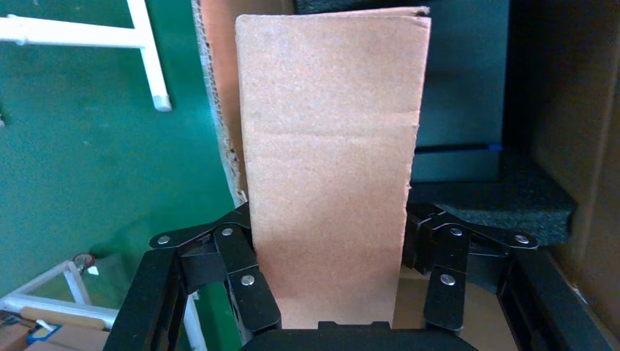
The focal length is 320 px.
> please estimate depth for pixel x=370, y=203
0.111 m.
> How do the small cardboard box at x=333, y=168 and pixel x=598, y=141 compare, which is closer to the camera?
The small cardboard box at x=333, y=168.
> How far is pixel x=602, y=287 away from the small cardboard box at x=333, y=168?
0.336 m.
> Work out how far pixel x=132, y=200 is from pixel x=594, y=258.
1.900 m.
> Measure the straight-line distance from pixel x=370, y=203 to pixel x=30, y=203.
2.607 m.
> Find the distance between pixel x=602, y=287 and the camera.
0.292 m.
> quick q: pixel x=594, y=258 under 0.7 m from the cam? (Y/N)
Y.
